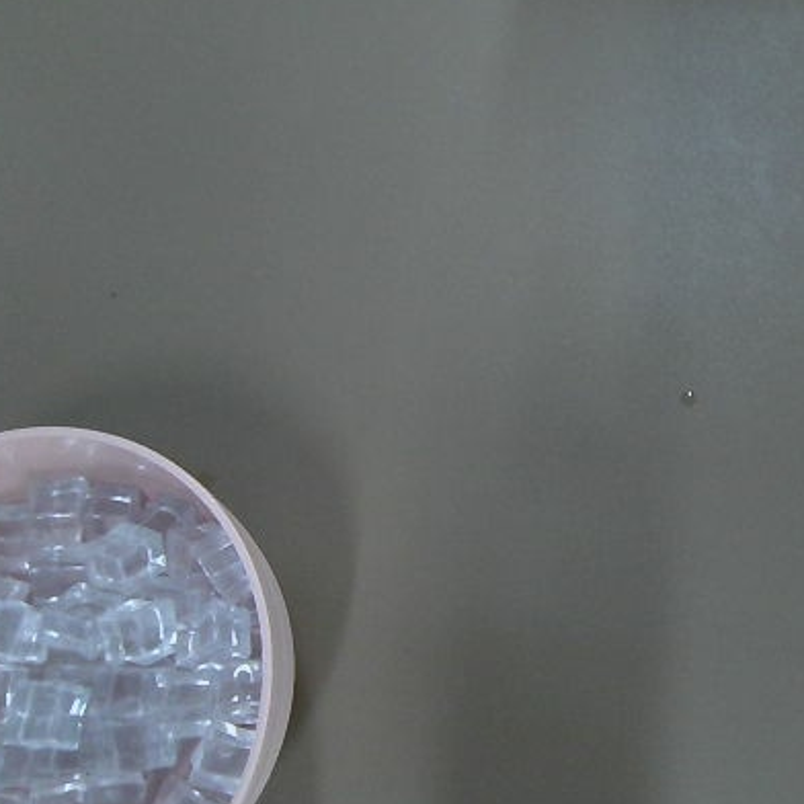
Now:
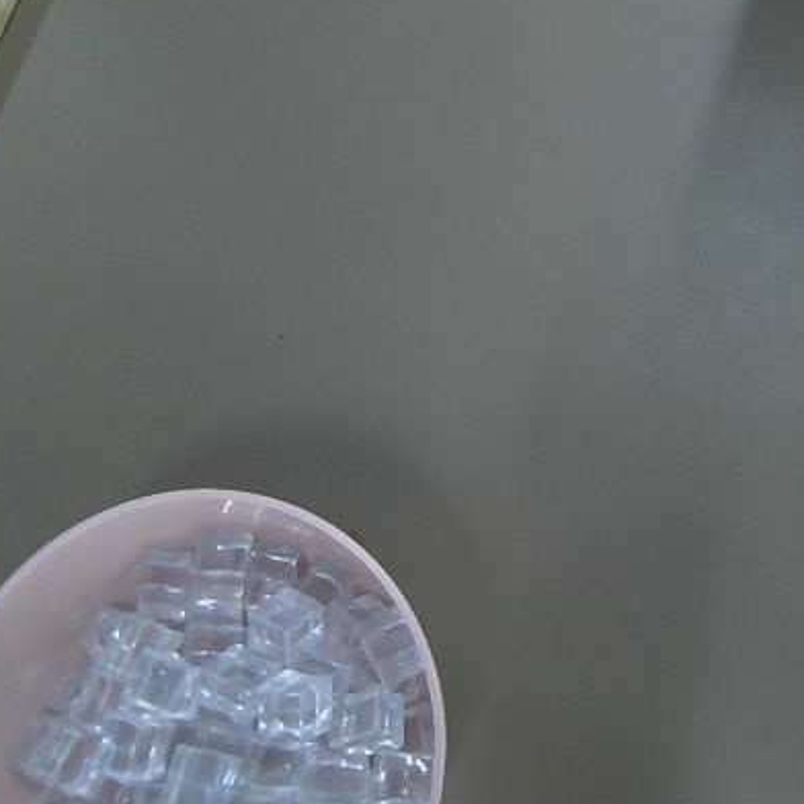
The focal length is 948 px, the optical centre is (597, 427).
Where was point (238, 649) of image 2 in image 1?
[82, 587]
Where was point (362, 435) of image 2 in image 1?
[204, 379]
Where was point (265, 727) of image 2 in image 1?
[112, 657]
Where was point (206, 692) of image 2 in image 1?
[53, 633]
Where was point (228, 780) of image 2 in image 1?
[77, 710]
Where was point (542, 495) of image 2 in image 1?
[386, 411]
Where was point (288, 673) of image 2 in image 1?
[132, 603]
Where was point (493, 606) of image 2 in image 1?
[348, 524]
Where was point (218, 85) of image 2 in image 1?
[31, 61]
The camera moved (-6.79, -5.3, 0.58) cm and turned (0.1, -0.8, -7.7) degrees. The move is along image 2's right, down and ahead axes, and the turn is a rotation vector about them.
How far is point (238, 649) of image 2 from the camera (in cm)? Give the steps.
Match in image 1: (82, 587)
Lens distortion: small
Corrected for the turn = (82, 587) rotated by (-0.1, 0.8, 7.7) degrees = (82, 518)
Shift in x = 82 - 238 = -156 px
Pixels from centre = 82 - 597 = -515 px
Depth = (focal length * move right - pixels from centre * move ahead) / shift = (948 * (-6.79) - (-515) * 0.58) / (-156) = (-6436.92 - (-298.7)) / (-156) = -6138.22 / (-156) = 39.3 cm
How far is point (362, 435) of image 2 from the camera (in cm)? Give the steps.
Match in image 1: (204, 379)
Lens distortion: small
Corrected for the turn = (204, 379) rotated by (-0.1, 0.8, 7.7) degrees = (229, 330)
Shift in x = 229 - 362 = -133 px
Pixels from centre = 229 - 597 = -368 px
Depth = (focal length * move right - pixels from centre * move ahead) / shift = (948 * (-6.79) - (-368) * 0.58) / (-133) = (-6436.92 - (-213.44)) / (-133) = -6223.48 / (-133) = 46.8 cm
